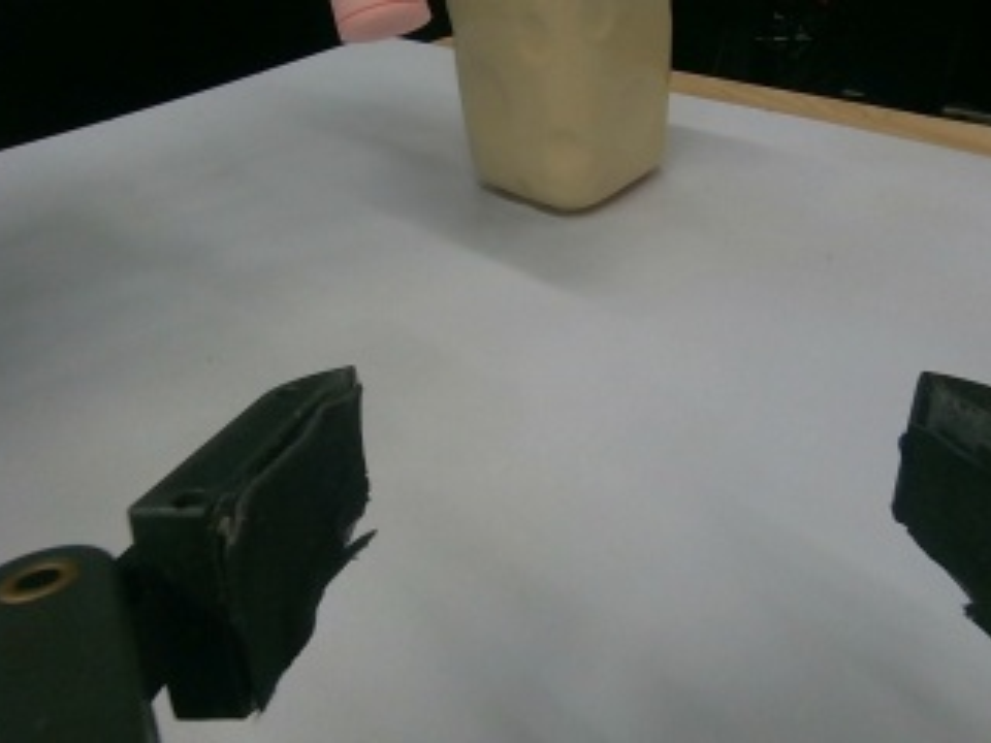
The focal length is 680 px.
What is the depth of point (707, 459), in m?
0.205
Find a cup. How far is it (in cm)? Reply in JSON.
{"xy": [568, 94], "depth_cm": 28.3}
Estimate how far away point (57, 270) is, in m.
0.325
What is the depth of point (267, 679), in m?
0.068
